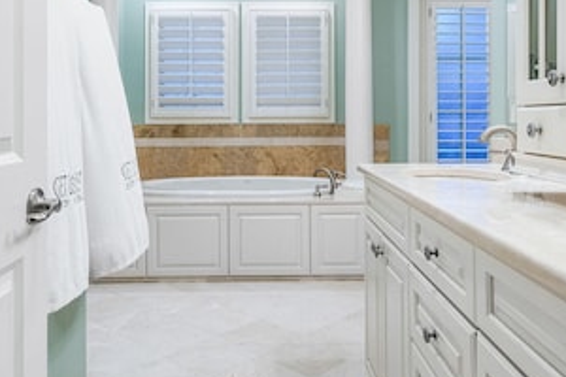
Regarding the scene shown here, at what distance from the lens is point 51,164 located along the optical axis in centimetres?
137

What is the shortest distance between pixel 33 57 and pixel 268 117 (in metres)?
3.55

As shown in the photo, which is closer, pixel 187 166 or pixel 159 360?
pixel 159 360

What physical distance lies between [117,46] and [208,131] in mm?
1000

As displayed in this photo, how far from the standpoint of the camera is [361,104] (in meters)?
3.79

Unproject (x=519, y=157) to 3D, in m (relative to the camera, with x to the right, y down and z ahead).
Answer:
(0.64, -0.09, 1.48)

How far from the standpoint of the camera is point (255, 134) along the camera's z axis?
4.60 meters

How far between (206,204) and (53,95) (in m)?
2.33

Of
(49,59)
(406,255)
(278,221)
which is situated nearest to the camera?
(49,59)

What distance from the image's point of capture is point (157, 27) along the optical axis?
4.49m

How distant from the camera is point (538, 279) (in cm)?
80

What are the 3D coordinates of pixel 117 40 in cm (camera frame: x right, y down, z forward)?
(-126, -114, 410)

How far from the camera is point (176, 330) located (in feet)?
9.69

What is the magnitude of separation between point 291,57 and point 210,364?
108 inches

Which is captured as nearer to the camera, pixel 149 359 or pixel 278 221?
pixel 149 359

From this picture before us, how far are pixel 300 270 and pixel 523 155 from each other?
2.43m

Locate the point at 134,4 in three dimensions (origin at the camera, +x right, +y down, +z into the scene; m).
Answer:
(-1.26, -1.57, 4.51)

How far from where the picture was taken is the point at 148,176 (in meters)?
4.61

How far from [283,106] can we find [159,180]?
3.91 feet

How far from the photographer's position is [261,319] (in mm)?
3093

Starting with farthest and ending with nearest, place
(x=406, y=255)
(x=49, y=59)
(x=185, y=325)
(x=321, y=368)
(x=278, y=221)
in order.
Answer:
(x=278, y=221), (x=185, y=325), (x=321, y=368), (x=406, y=255), (x=49, y=59)

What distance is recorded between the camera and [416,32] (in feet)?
14.4
